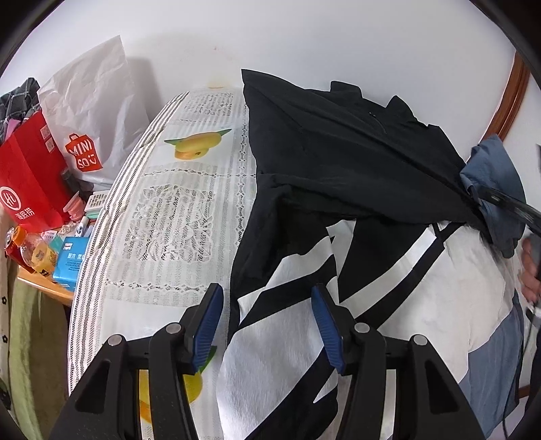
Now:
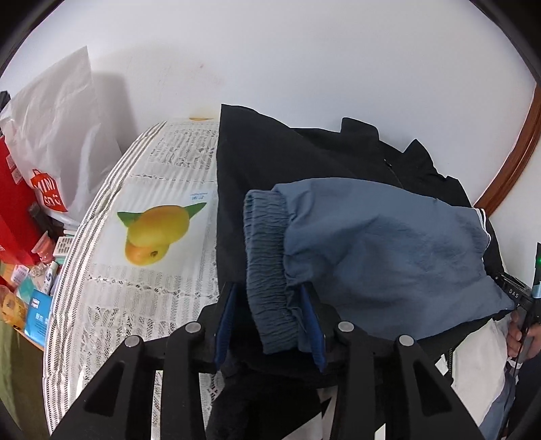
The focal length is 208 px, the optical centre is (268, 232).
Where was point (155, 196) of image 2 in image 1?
[192, 130]
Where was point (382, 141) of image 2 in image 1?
[364, 98]
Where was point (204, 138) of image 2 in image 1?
[223, 98]
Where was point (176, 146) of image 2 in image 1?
[202, 103]
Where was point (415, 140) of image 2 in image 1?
[395, 96]
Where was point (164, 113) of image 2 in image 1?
[186, 85]
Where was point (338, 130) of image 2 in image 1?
[328, 90]
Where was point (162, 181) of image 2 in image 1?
[196, 123]
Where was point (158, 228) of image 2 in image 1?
[198, 145]
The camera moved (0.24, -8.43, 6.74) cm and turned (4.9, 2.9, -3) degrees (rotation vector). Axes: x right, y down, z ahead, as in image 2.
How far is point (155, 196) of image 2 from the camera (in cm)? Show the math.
In image 1: (192, 130)
Lens distortion: too large to triangulate
Depth ≈ 17.6 cm
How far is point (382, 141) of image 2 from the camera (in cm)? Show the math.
In image 1: (364, 98)
Lens distortion: too large to triangulate
Depth ≈ 32.2 cm
